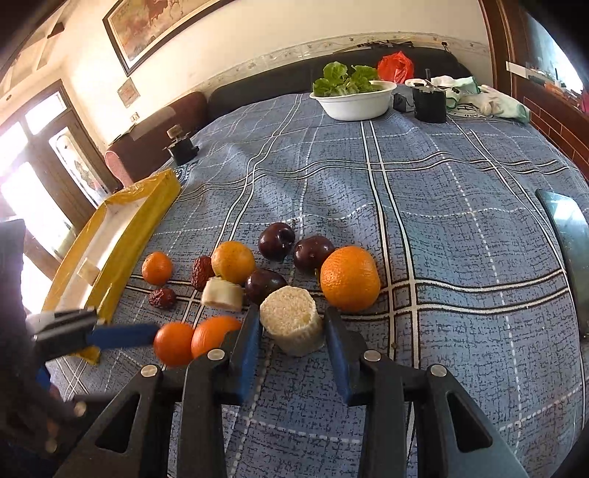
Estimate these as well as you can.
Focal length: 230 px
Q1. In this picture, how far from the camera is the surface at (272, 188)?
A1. Depth: 23.7 centimetres.

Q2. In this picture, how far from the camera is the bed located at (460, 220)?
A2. Depth: 14.0 centimetres.

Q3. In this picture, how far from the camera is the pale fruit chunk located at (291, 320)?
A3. Depth: 10.6 centimetres.

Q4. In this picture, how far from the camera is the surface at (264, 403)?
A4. Depth: 10.7 centimetres.

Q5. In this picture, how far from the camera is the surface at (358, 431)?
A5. Depth: 8.3 centimetres.

